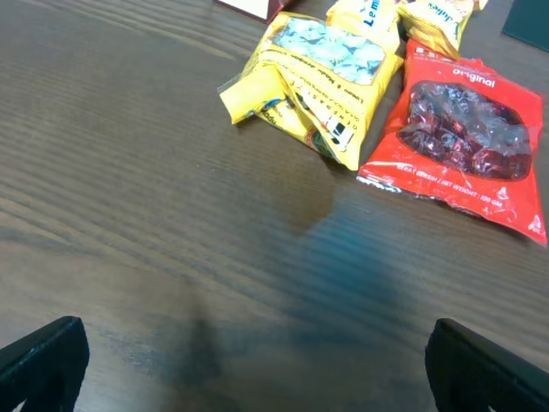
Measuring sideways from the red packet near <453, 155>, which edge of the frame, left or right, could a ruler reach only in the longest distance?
left
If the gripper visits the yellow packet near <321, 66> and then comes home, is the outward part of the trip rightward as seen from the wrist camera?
yes
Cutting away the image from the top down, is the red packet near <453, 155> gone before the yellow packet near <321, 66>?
no
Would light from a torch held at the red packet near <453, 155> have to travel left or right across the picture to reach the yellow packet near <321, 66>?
left
